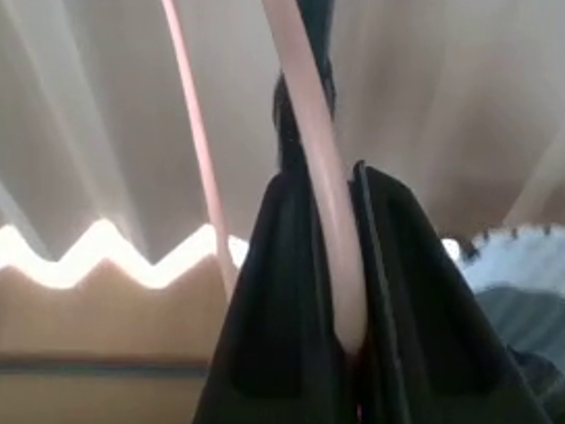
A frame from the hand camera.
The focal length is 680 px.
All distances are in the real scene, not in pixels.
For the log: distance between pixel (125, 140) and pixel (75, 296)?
32.4 cm
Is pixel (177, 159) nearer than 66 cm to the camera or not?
No
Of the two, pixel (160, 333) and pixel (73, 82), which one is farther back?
Pixel (160, 333)
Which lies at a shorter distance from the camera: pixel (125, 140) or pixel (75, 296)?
Pixel (125, 140)
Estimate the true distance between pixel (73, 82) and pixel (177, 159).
20.0 cm
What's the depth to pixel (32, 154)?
87.0 cm
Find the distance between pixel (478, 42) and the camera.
80.8 cm
